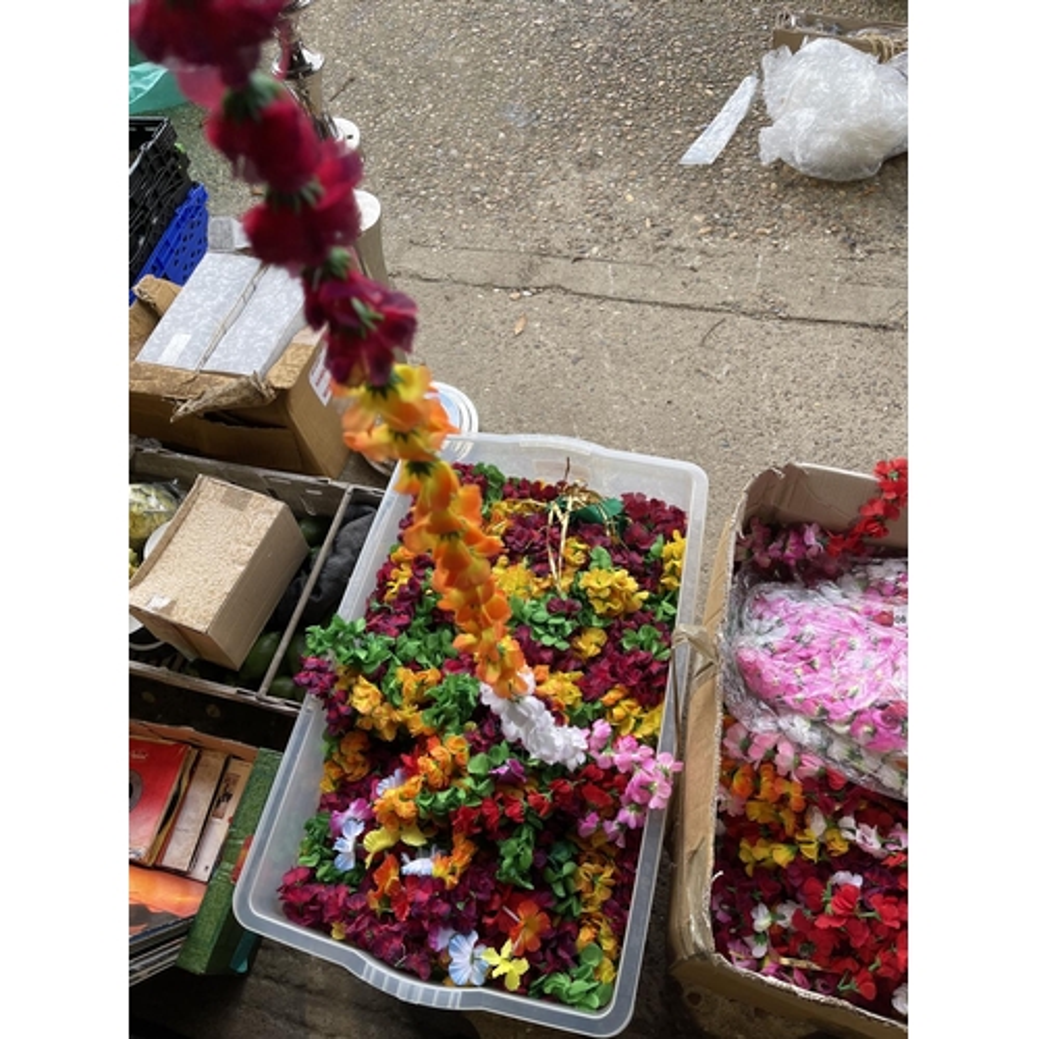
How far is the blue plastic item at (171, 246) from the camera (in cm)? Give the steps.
Endpoints: (202, 184), (131, 304)
True size ≈ 42.5 cm
Size in pixels = √((202 - 131)² + (304 - 184)²) = 139 px
Focal length ≈ 830 px
Distance from the camera = focal length × true size / size in pixels = 830 × 42.5 / 139 = 253.8 cm
